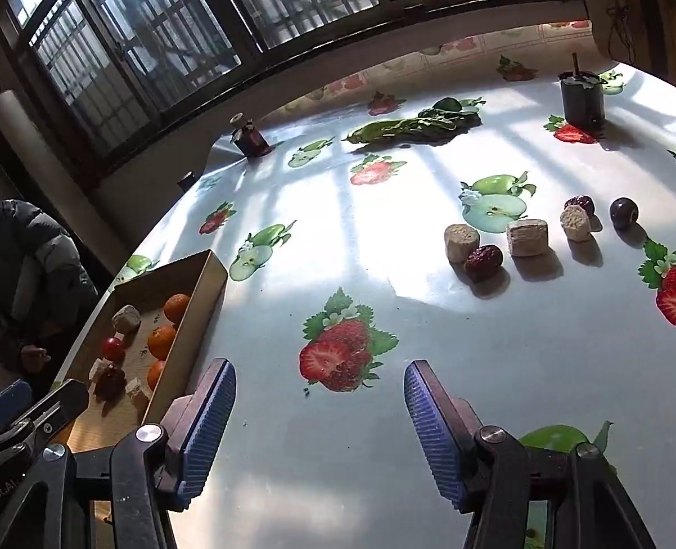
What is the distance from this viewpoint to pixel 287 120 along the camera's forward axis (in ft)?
2.322

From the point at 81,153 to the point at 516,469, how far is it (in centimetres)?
236.1

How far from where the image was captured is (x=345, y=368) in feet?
0.764

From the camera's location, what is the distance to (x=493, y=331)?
205mm

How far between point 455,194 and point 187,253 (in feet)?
1.241

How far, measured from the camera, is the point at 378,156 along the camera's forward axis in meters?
0.451

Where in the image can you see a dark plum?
[623, 213]

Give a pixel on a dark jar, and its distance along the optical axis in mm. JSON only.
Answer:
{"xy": [252, 140], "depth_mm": 674}

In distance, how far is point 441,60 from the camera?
0.539 meters

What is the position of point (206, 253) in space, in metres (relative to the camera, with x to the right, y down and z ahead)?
(-0.148, -0.024, 0.369)

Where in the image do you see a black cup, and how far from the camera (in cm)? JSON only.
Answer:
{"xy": [581, 98], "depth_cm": 28.9}

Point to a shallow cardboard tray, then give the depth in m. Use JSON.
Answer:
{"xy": [211, 280], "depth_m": 0.351}

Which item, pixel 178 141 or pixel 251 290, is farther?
pixel 178 141

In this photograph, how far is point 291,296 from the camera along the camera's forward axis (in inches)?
12.26

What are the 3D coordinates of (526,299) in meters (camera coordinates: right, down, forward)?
(0.128, 0.017, 0.209)

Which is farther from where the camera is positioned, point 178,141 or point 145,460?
point 178,141

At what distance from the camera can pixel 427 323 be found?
0.760 feet

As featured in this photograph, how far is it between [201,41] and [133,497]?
1.705 metres

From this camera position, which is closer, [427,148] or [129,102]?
[427,148]

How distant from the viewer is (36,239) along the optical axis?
781 millimetres

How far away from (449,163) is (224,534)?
406 millimetres
